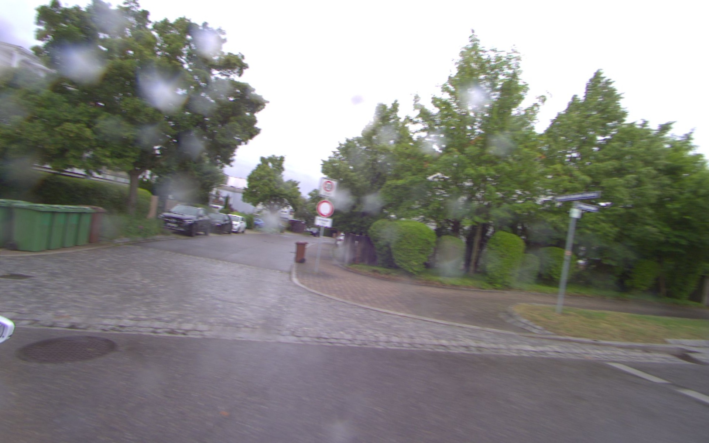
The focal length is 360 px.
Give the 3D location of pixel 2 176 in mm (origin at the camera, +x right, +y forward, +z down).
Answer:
(-11719, 12089, -1760)

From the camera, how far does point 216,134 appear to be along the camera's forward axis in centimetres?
1716

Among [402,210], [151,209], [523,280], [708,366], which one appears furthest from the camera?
[151,209]

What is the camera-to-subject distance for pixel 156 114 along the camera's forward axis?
1133cm

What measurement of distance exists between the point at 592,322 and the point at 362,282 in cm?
670

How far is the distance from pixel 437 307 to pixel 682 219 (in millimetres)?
12971

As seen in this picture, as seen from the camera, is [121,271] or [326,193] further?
[326,193]

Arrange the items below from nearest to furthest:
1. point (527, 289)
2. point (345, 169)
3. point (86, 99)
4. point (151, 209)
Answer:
point (86, 99), point (527, 289), point (345, 169), point (151, 209)

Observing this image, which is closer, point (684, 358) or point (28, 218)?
point (684, 358)

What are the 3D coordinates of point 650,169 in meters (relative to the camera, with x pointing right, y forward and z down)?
(11.62, 14.37, -2.34)

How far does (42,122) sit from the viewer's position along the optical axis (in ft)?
33.4

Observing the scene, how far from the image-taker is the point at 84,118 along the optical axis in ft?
36.1

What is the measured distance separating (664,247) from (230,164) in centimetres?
1871

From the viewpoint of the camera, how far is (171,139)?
14.5 meters

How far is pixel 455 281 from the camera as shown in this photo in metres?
13.9

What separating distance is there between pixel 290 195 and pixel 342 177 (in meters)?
23.6

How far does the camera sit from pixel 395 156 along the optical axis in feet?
57.4

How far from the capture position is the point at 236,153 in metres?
14.2

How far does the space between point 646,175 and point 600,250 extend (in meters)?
4.31

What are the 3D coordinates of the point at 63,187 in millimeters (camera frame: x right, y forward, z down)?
(-11695, 14579, -1700)

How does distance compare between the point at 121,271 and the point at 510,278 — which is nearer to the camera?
the point at 121,271

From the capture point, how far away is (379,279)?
14.0 meters

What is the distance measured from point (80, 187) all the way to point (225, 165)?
221 inches
